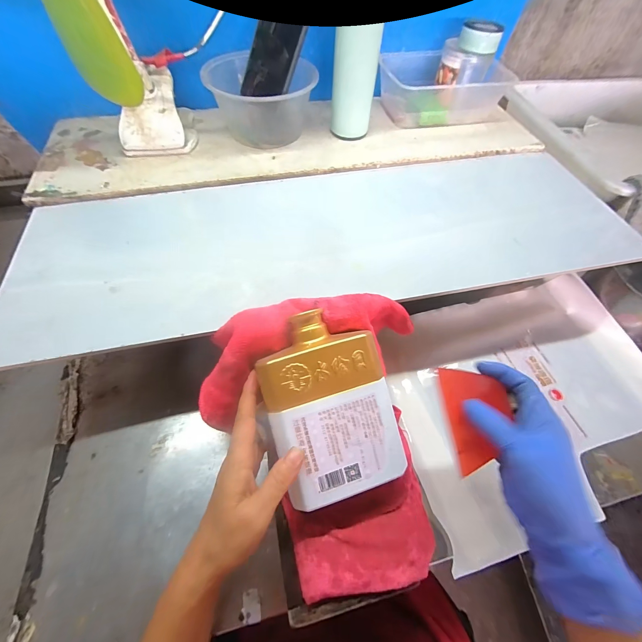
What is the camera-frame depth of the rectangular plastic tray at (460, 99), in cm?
52.1
